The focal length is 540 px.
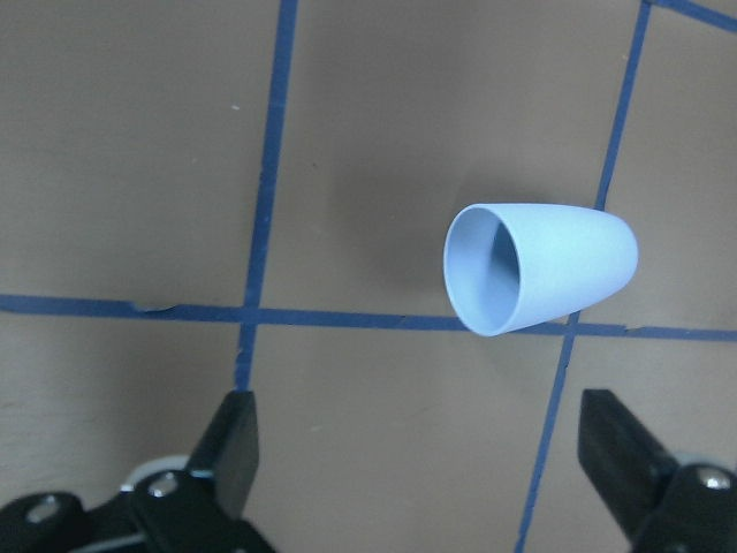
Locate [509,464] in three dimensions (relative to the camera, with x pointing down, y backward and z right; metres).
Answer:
(0.148, -0.420, 0.103)

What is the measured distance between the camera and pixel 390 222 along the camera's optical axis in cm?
34.3

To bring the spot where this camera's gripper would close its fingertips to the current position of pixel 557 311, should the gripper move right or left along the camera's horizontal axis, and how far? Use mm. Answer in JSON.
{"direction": "right", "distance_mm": 95}

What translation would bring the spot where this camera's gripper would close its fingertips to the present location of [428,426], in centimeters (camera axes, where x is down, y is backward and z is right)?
(7.0, -22.7, 2.5)

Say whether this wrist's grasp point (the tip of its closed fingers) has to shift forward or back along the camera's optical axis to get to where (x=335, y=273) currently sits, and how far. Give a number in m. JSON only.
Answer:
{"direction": "forward", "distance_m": 0.178}

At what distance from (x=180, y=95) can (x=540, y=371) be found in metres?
0.311

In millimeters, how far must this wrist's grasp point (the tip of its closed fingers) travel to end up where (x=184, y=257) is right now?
194

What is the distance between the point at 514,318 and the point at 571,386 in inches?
6.32

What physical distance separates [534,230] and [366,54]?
14.1 centimetres

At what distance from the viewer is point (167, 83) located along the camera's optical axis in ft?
0.928

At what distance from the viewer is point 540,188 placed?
0.377 m

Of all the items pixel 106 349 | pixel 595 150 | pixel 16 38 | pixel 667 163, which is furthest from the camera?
pixel 667 163

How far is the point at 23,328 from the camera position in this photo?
28.4 cm

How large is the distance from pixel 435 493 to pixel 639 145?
0.981ft

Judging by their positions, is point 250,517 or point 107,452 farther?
point 250,517

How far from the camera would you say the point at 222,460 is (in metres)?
0.115

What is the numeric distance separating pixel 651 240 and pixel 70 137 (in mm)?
401

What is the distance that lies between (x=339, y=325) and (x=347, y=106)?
135 mm

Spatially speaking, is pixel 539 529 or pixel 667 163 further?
pixel 539 529

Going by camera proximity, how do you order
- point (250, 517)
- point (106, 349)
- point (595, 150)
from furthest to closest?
point (595, 150)
point (250, 517)
point (106, 349)

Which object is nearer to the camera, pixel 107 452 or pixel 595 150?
pixel 107 452

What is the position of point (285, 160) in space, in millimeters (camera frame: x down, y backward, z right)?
(-66, -312, -54)

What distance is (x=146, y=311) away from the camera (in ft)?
0.995

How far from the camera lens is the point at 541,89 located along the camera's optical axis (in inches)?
14.18

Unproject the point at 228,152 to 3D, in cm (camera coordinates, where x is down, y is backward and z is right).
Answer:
(-6.8, -30.0, -8.3)

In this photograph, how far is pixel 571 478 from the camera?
447 mm

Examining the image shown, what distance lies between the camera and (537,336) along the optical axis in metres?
0.403
